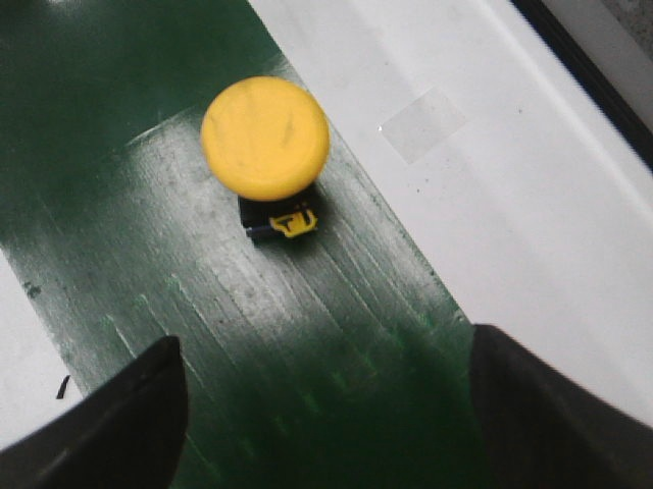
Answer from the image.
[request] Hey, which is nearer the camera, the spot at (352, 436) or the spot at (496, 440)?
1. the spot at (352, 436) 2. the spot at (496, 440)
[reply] 2. the spot at (496, 440)
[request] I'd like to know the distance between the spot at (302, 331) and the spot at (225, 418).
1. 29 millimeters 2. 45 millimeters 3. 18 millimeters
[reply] 2. 45 millimeters
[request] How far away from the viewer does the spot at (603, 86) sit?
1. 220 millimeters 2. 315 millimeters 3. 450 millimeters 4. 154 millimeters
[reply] 2. 315 millimeters
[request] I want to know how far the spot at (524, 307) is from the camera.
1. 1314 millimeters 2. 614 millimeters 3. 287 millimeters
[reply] 3. 287 millimeters
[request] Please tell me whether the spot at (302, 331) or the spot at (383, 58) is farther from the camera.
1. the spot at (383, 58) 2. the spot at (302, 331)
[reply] 1. the spot at (383, 58)
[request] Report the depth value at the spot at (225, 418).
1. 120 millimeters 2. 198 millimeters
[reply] 2. 198 millimeters
